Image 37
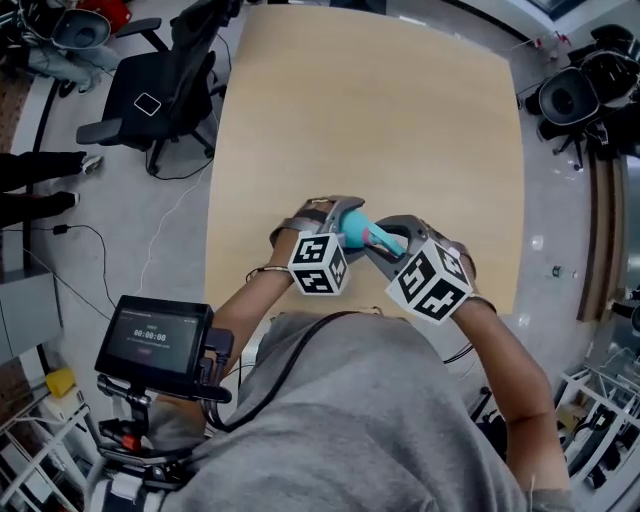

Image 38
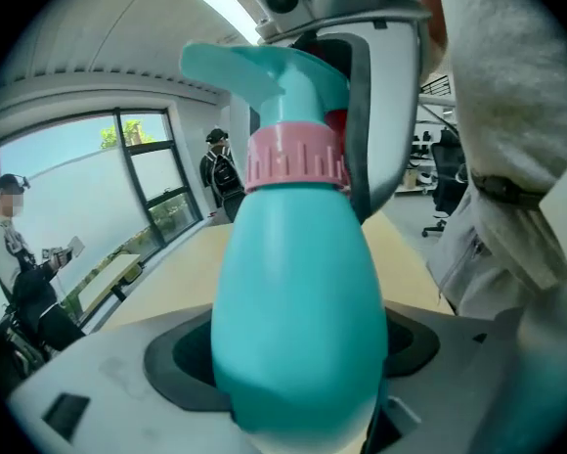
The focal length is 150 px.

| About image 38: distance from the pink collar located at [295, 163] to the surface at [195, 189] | 10.0 ft |
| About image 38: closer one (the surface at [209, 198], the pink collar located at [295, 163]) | The pink collar located at [295, 163] |
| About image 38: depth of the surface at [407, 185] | 7.2 ft |
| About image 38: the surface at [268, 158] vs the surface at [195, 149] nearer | The surface at [268, 158] |
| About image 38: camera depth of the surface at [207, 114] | 8.3 ft |
